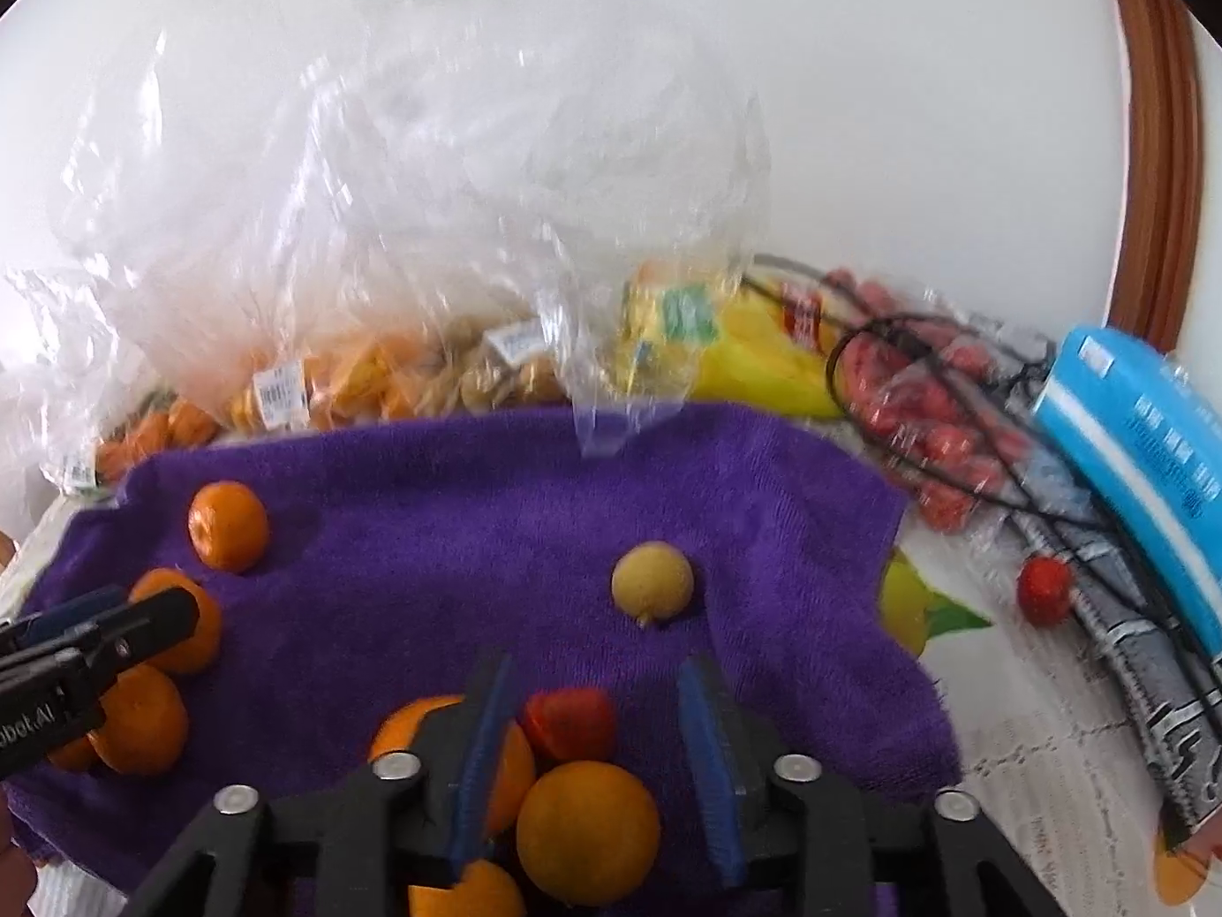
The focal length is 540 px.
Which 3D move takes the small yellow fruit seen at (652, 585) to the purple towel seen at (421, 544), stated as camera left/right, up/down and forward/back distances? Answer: left: 9 centimetres, up: 1 centimetre, forward: 5 centimetres
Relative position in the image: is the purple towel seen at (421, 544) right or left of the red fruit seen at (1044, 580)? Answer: left
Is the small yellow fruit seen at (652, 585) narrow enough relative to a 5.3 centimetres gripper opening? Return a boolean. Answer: true
